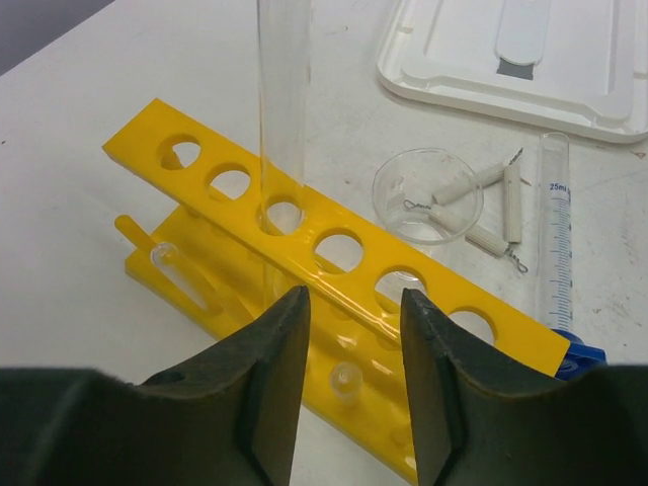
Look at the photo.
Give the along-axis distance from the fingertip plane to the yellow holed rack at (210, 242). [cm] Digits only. 9.3
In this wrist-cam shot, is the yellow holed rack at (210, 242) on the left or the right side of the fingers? left
